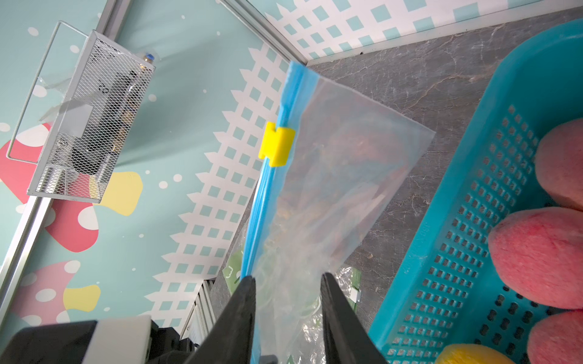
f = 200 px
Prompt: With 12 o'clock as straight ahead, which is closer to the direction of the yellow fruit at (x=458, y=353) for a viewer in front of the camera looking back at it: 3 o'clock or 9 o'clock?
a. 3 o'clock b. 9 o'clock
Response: b

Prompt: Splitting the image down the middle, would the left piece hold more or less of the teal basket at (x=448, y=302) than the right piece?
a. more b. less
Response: b

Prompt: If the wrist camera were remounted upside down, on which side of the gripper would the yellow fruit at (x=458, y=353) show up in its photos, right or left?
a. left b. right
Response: a

